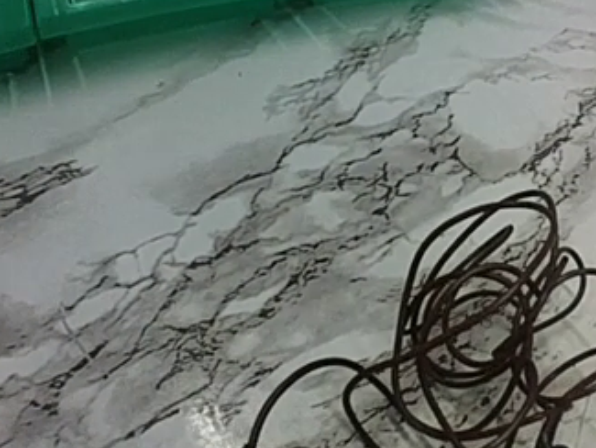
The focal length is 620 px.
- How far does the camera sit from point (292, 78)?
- ~257 mm
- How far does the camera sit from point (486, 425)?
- ~155 mm
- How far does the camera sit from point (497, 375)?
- ~164 mm
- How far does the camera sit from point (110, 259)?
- ~192 mm
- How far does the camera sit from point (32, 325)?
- ~175 mm
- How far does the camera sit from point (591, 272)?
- ~188 mm
